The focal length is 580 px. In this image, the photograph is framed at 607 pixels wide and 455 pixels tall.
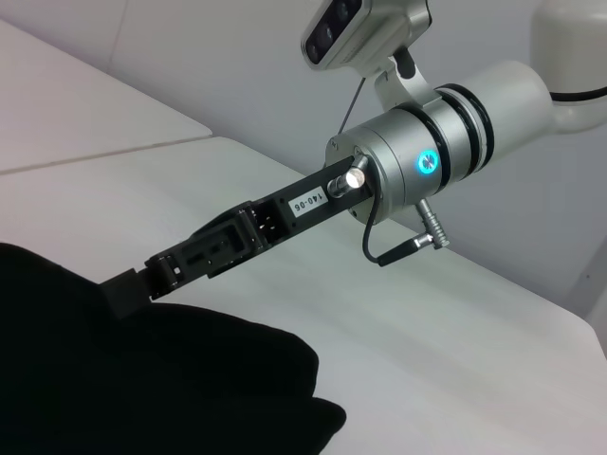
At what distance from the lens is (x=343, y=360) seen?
1.432ft

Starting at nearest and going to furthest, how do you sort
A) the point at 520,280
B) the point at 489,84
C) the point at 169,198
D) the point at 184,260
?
the point at 184,260, the point at 489,84, the point at 169,198, the point at 520,280

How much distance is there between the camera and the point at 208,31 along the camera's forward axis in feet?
2.778

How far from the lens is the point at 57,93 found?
0.711 m

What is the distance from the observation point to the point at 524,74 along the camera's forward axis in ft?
1.226

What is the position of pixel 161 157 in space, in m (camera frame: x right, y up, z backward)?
(-0.156, 0.084, -0.667)

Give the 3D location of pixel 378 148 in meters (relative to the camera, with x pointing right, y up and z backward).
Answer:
(0.047, 0.047, -0.332)

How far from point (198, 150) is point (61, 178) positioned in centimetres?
24.6

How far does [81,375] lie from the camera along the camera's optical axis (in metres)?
0.310

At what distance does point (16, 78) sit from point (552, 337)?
69.1cm

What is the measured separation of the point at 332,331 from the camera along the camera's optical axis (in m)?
0.469

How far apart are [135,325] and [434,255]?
49.0 cm

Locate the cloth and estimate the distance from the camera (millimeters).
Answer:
(143, 379), 325 millimeters

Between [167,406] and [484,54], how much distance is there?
2.083ft

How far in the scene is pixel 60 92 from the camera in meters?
0.720

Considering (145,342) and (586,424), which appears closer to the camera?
(145,342)

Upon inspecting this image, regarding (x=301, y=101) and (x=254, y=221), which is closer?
(x=254, y=221)

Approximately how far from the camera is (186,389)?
33.2 centimetres
